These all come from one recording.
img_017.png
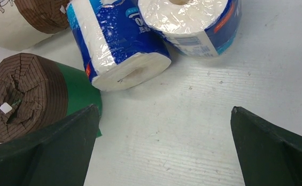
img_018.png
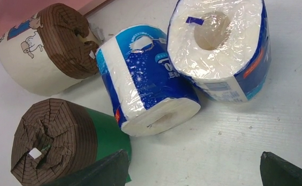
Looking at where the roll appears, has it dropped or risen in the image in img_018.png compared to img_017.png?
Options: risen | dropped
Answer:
dropped
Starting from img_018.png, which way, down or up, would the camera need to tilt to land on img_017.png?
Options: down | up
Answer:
down
